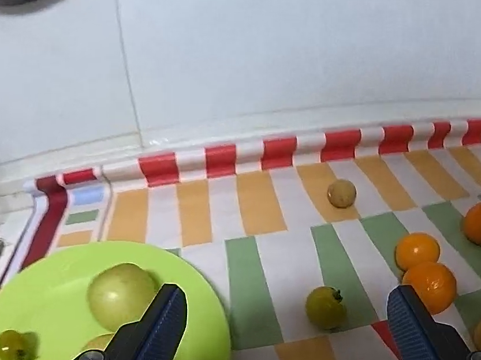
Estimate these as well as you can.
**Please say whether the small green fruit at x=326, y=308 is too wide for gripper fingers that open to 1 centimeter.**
yes

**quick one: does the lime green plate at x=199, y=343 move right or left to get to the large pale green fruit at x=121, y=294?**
left

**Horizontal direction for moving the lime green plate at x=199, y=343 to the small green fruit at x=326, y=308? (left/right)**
right

